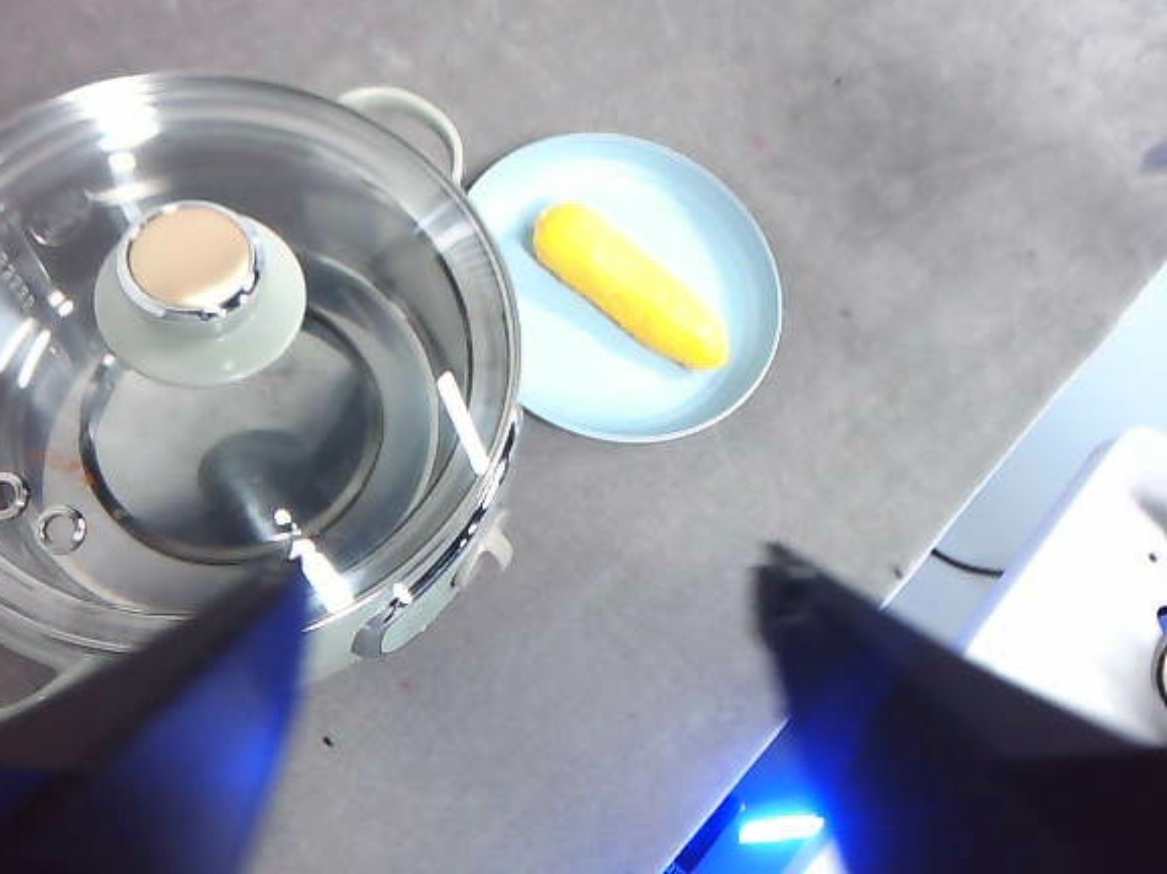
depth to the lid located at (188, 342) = 316 mm
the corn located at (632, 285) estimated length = 135 mm
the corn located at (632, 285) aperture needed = 42 mm
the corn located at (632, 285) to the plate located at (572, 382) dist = 64 mm
